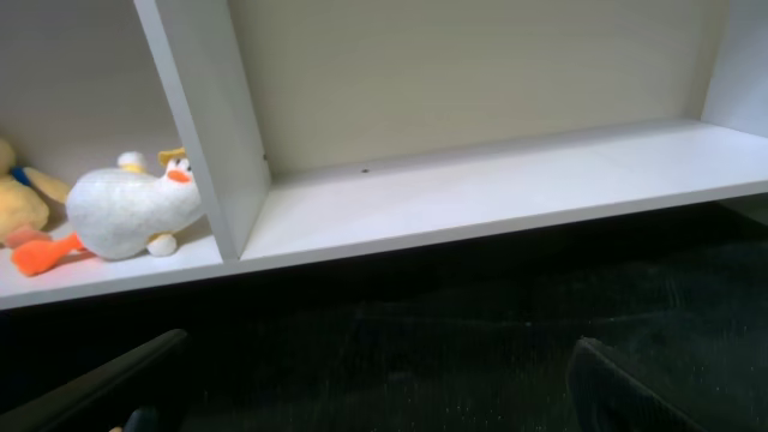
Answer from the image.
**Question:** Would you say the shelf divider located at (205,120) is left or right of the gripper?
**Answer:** left

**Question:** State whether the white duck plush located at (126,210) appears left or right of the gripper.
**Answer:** left

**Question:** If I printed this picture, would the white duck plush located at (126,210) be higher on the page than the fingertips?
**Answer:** yes

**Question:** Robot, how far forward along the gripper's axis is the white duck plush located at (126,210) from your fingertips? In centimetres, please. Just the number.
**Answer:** 18.8

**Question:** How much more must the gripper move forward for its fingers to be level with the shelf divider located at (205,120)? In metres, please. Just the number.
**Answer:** 0.200

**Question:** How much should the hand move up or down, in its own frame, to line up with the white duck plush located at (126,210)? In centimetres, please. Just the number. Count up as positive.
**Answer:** -6.1

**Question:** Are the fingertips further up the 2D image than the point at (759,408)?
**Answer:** yes

